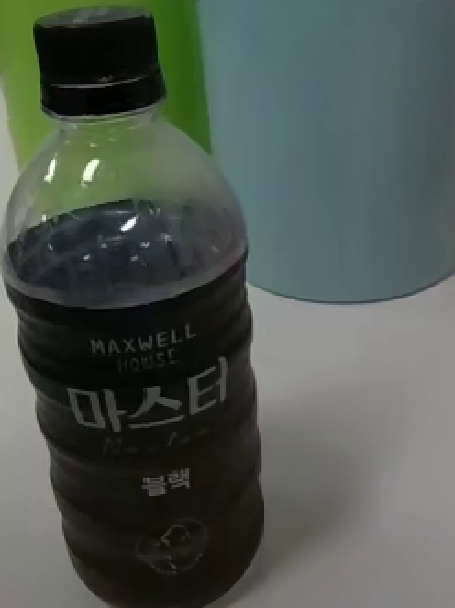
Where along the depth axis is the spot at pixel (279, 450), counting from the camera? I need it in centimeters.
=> 30.0 cm.
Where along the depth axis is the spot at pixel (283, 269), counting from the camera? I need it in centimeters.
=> 39.6 cm.
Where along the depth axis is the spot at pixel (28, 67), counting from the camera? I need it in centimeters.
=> 45.8 cm.
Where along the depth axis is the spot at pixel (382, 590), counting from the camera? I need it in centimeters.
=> 24.2 cm.
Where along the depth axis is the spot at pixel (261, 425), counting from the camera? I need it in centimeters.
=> 31.6 cm.
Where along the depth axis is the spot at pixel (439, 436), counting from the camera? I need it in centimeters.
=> 30.2 cm.
